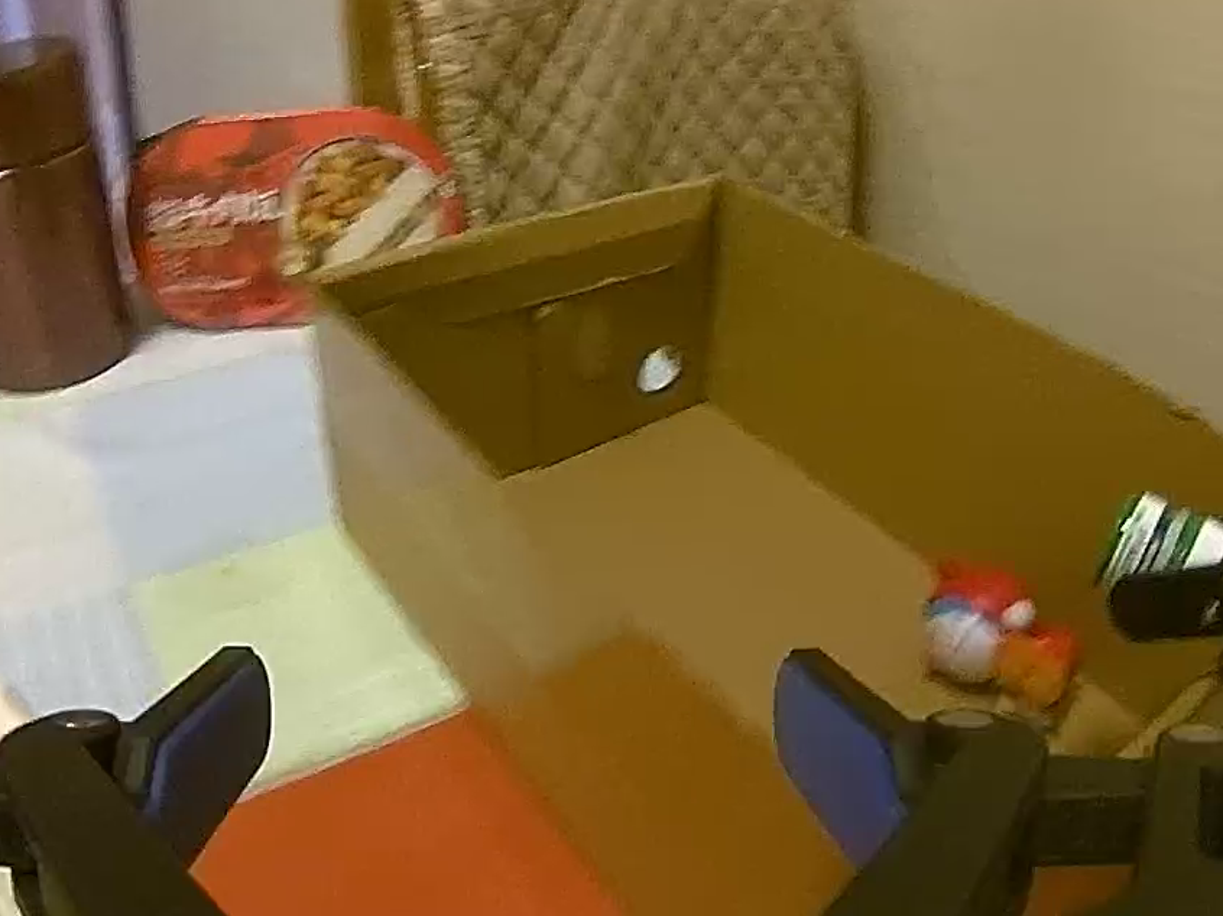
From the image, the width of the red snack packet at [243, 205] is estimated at 4.9 in.
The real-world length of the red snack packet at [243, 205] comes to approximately 8.1 in.
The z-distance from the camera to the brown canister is 20.6 in.
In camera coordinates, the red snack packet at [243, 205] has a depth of 24.7 in.
